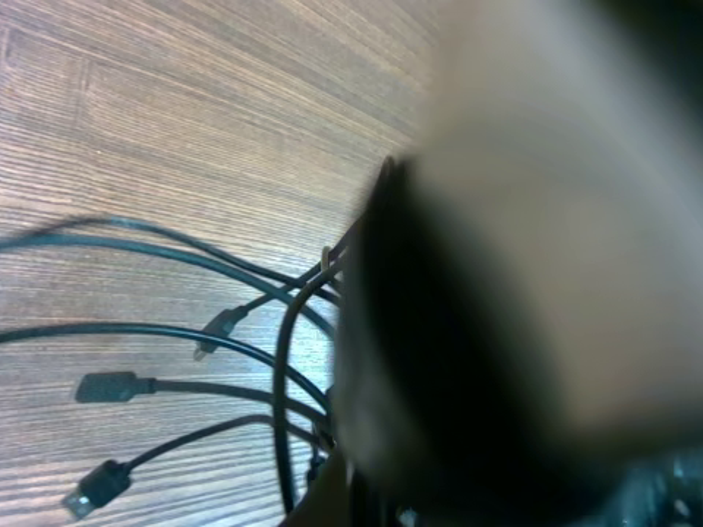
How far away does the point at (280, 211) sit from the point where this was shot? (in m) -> approximately 0.370 m
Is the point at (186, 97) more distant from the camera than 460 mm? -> no
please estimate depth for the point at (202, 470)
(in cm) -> approximately 31.6 cm
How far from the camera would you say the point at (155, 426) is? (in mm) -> approximately 299 mm
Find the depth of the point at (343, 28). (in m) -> approximately 0.427 m
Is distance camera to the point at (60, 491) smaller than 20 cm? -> no
